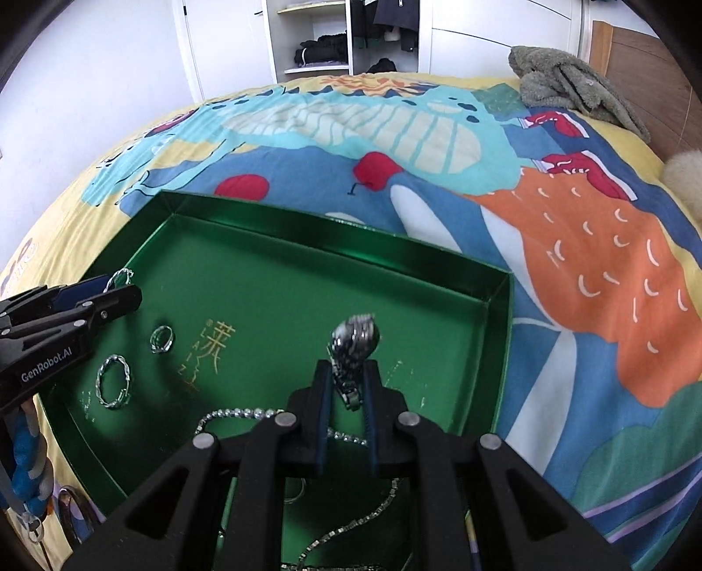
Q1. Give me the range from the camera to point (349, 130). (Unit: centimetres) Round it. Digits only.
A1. 27

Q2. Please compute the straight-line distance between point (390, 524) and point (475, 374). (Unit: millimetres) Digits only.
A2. 89

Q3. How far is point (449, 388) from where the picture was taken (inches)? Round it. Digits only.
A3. 5

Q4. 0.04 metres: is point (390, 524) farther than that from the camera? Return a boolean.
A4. true

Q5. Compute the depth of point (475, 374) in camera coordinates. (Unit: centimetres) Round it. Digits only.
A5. 13

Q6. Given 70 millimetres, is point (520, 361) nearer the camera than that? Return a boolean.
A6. false

